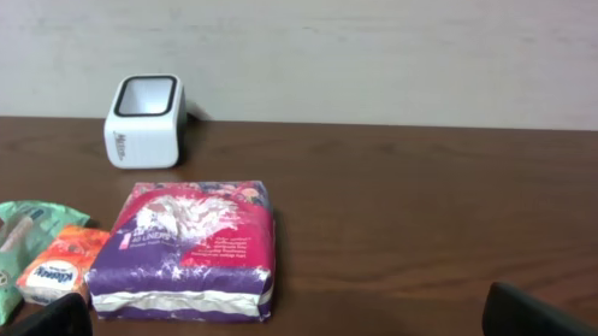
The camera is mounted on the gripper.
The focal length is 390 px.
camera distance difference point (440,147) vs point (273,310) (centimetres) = 24
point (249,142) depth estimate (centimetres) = 55
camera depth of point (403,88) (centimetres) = 58
